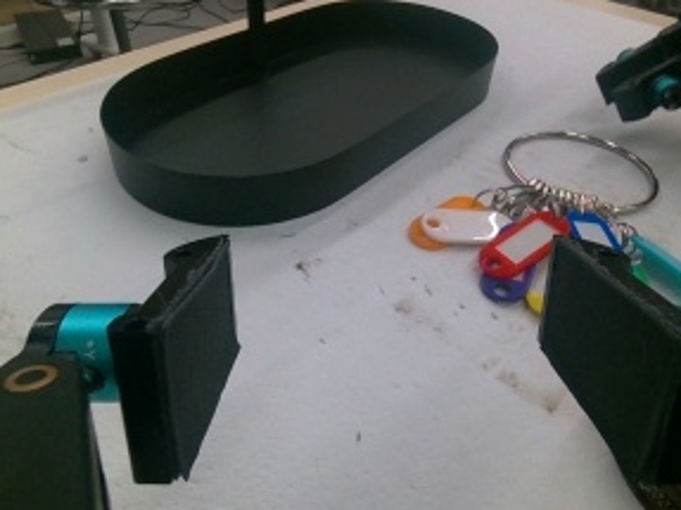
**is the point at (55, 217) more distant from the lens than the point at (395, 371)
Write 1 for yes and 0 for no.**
1

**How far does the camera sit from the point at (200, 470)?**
6.6 inches.

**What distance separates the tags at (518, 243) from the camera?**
9.5 inches.

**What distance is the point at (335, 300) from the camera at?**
8.9 inches.

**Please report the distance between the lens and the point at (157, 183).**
9.9 inches.

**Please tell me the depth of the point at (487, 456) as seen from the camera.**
6.9 inches.

